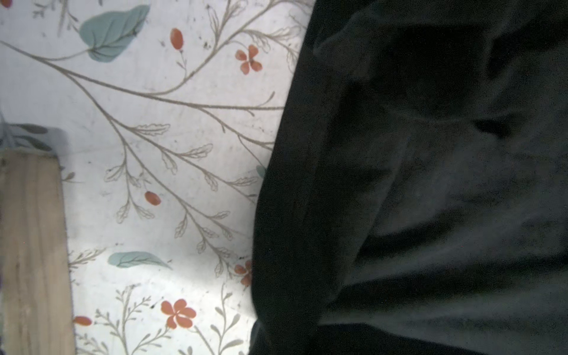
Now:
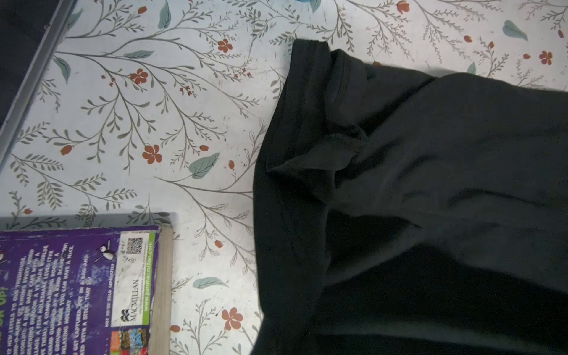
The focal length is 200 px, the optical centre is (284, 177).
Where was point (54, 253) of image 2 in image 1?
out of view
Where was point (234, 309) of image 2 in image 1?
[182, 301]
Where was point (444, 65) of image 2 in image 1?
out of view
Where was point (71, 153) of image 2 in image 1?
out of view
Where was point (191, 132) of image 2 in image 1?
out of view
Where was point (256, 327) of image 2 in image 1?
[216, 328]
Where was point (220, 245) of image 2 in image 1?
[156, 201]
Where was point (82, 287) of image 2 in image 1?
out of view
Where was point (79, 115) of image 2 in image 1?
out of view
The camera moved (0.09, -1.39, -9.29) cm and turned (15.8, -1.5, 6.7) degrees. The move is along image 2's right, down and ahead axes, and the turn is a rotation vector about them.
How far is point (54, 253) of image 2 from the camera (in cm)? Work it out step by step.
Same point in image 1: out of view, so can't triangulate
Estimated depth ~ 16.0 cm
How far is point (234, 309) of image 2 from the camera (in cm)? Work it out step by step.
Same point in image 1: (182, 301)
Lens distortion: small, but non-square pixels can throw off triangulation
Estimated depth ~ 18.3 cm
